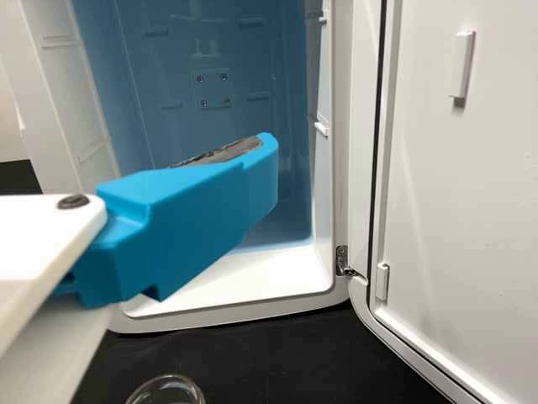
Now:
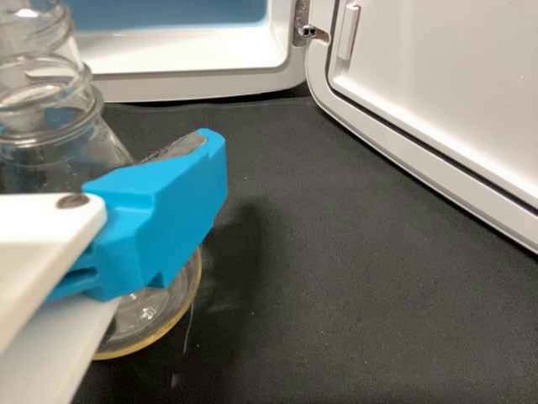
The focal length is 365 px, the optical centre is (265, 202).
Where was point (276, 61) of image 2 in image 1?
[324, 286]
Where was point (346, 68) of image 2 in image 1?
[384, 305]
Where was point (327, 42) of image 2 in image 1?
[365, 282]
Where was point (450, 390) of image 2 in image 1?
out of view
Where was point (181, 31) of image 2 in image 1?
[244, 254]
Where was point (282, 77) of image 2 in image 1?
[330, 297]
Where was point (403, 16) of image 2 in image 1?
[425, 285]
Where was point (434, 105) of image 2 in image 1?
[465, 357]
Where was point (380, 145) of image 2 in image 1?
[425, 376]
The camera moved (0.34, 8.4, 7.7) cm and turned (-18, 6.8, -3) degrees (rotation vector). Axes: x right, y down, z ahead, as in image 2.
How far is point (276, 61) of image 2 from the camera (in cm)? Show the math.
Same point in image 1: (324, 286)
Lens distortion: small
Without the rotation = (324, 286) rotated by (18, -6.8, 3) degrees = (278, 171)
Parallax in y = 171 − 61 = 110 px
Pixels from centre = 171 − 202 = -31 px
Depth = (focal length × move down − pixels from centre × move ahead) / parallax = (365 × 8.4 − (-31) × 7.7) / 110 = (3066 − (-238.7)) / 110 = 3304.7 / 110 = 30.0 cm
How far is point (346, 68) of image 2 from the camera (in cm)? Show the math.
Same point in image 1: (384, 305)
Lens distortion: small
Without the rotation = (384, 305) rotated by (18, -6.8, 3) degrees = (332, 191)
Parallax in y = 191 − 68 = 123 px
Pixels from centre = 191 − 202 = -11 px
Depth = (focal length × move down − pixels from centre × move ahead) / parallax = (365 × 8.4 − (-11) × 7.7) / 123 = (3066 − (-84.7)) / 123 = 3150.7 / 123 = 25.6 cm
